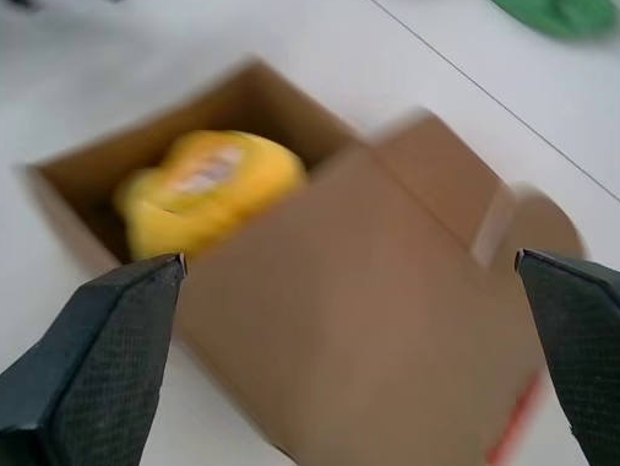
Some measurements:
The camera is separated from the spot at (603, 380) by 7.0 cm.
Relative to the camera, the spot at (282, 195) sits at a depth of 23.9 cm.
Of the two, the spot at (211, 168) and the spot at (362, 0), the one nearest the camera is the spot at (211, 168).
